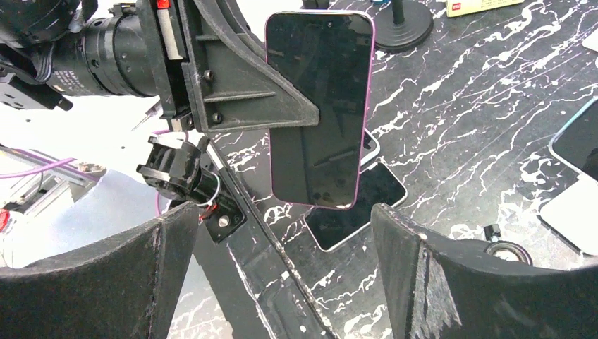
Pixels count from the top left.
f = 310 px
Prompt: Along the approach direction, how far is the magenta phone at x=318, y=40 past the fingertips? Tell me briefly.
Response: Close to 0.108 m.

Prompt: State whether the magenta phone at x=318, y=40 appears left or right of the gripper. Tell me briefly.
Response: Hmm, right.

